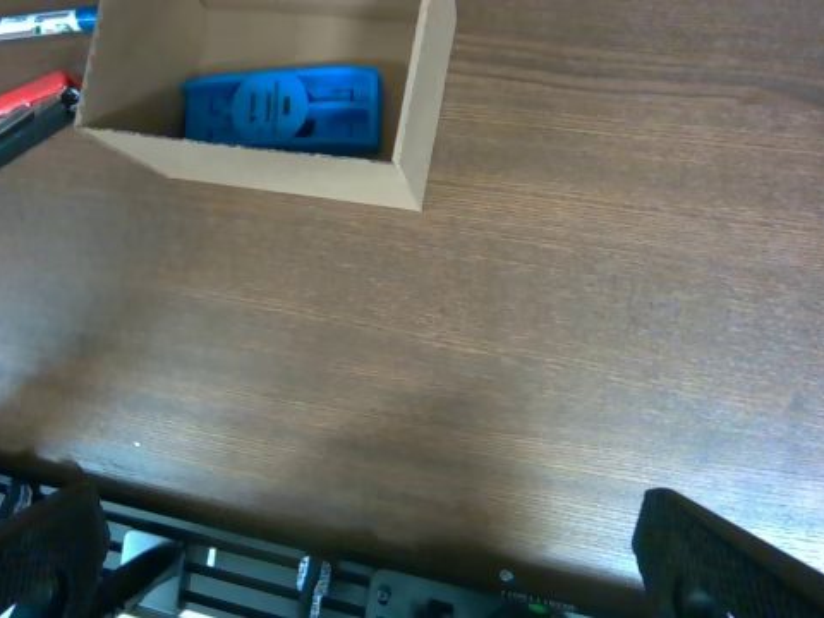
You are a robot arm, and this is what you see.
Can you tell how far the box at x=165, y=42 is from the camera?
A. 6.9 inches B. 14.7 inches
B.

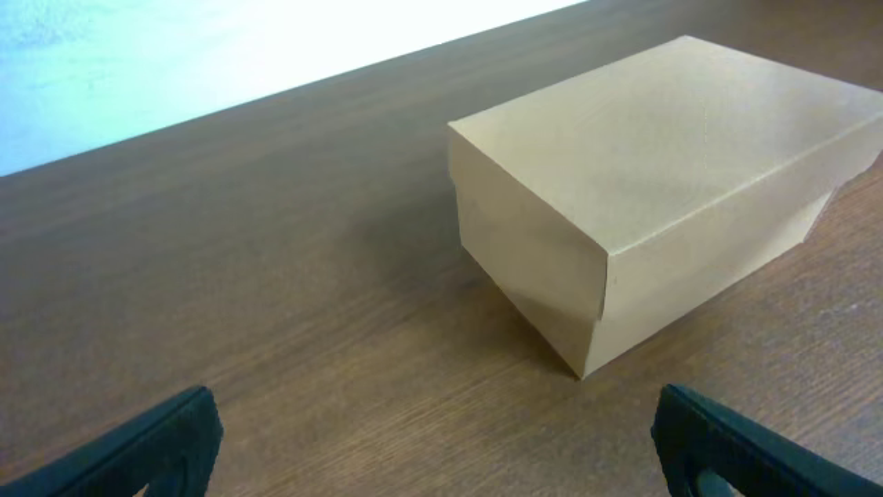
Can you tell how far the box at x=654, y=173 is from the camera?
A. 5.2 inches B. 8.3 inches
B.

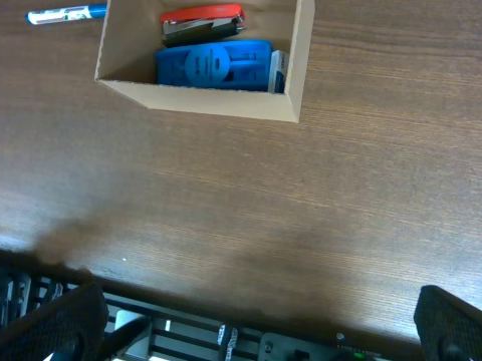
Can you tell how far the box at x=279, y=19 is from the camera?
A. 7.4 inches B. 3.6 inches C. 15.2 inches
C.

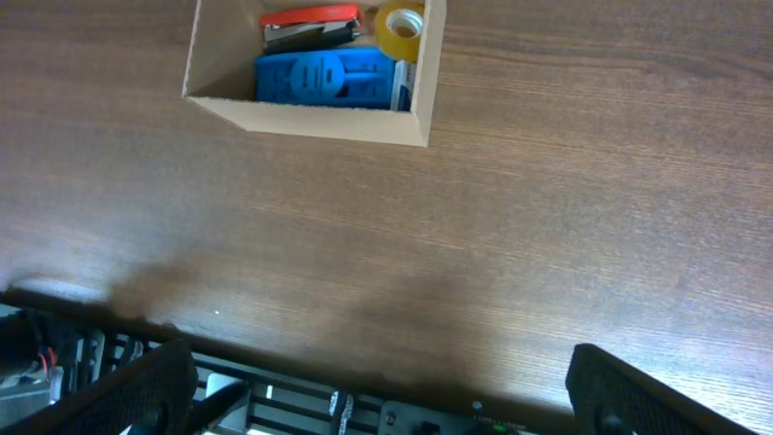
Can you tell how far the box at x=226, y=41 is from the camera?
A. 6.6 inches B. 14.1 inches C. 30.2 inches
B.

